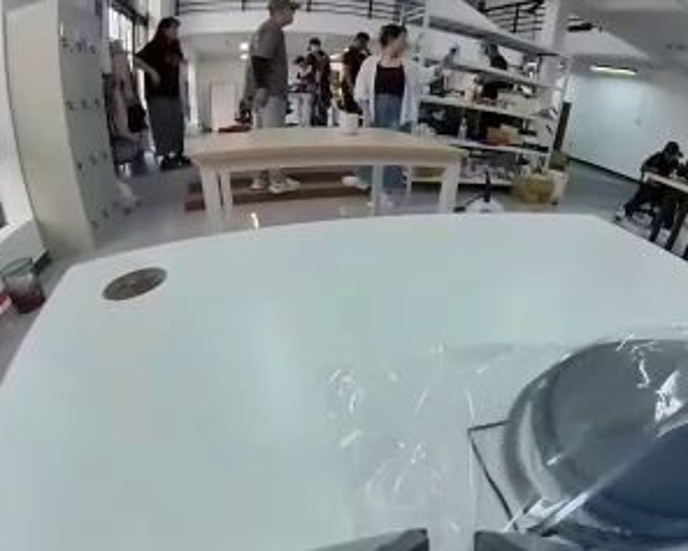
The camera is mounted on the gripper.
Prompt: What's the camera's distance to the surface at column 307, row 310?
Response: 0.280 m.

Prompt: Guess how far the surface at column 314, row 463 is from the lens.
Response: 0.153 m.

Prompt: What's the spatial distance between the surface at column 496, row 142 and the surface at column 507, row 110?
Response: 0.407 m.

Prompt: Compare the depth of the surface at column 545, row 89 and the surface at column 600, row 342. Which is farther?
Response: The surface at column 545, row 89.

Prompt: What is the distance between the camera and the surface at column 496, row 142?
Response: 3.985 m.

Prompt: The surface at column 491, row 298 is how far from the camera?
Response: 0.290 m.

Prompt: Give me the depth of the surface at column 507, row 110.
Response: 3.758 m.

